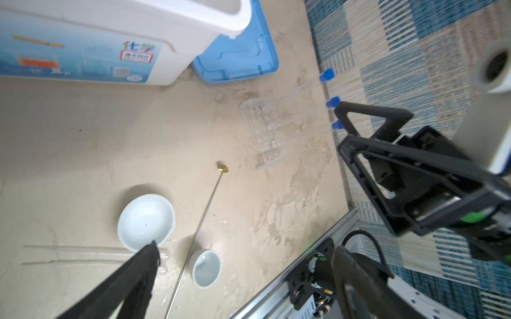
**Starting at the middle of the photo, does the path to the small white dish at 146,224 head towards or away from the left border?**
towards

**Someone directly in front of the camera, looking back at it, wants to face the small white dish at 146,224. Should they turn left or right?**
right

